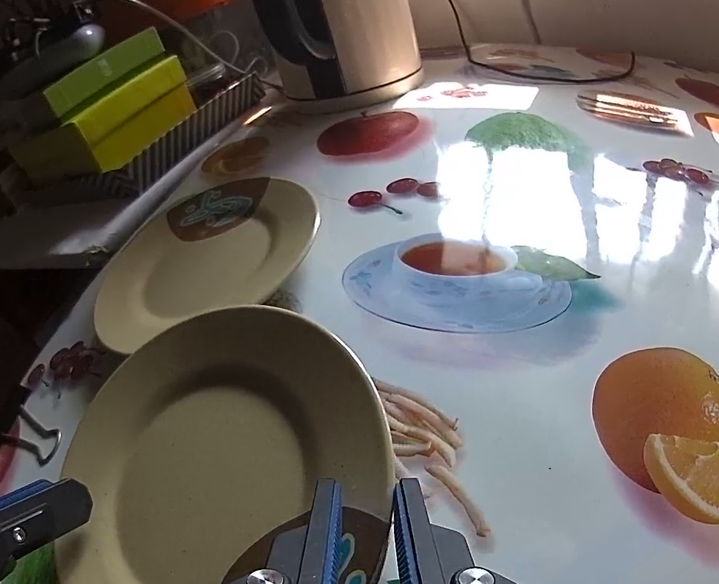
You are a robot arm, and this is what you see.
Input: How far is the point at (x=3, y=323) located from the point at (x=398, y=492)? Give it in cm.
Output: About 106.0 centimeters.
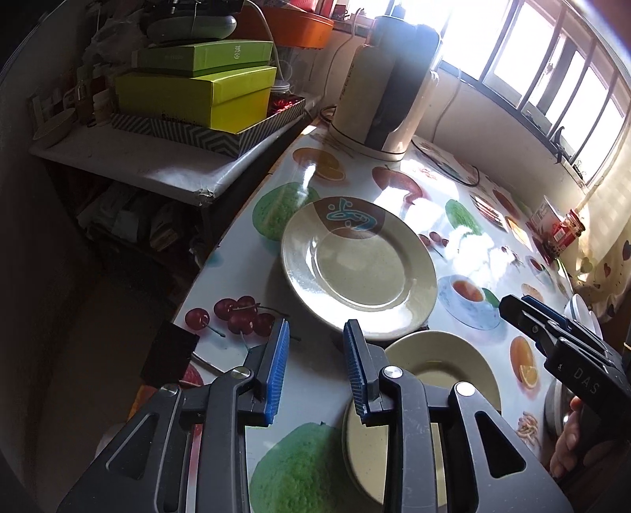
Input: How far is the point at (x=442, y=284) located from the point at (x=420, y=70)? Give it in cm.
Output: About 24.6 centimeters.
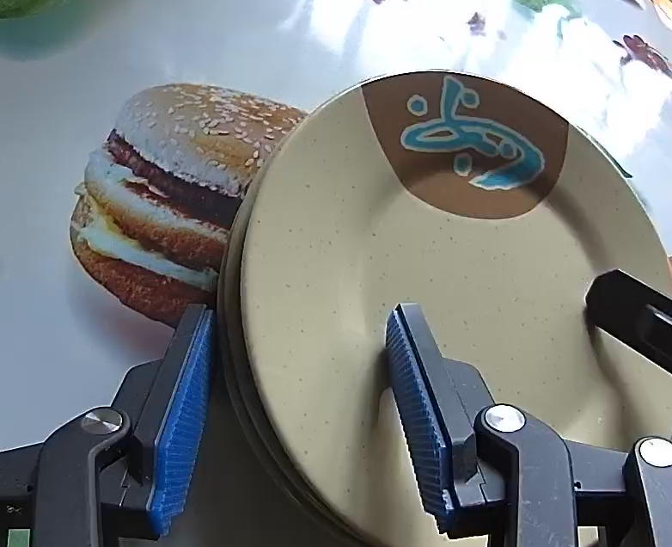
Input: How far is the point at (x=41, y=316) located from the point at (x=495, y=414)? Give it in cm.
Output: About 11.0 centimeters.
